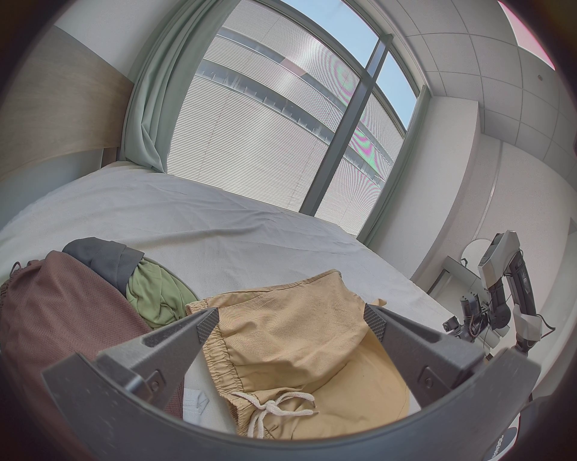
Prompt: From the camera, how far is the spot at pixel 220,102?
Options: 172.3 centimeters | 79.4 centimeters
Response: 79.4 centimeters

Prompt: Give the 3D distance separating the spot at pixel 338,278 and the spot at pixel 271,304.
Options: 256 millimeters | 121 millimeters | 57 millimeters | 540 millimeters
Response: 256 millimeters

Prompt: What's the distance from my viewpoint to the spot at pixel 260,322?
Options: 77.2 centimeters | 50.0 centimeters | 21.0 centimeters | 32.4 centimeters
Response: 21.0 centimeters

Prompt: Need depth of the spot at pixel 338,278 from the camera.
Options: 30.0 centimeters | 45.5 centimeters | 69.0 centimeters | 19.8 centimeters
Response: 45.5 centimeters

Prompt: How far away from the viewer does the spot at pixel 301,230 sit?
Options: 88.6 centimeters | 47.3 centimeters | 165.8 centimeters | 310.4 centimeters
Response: 88.6 centimeters

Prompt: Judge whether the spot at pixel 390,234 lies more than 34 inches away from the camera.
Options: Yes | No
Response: Yes

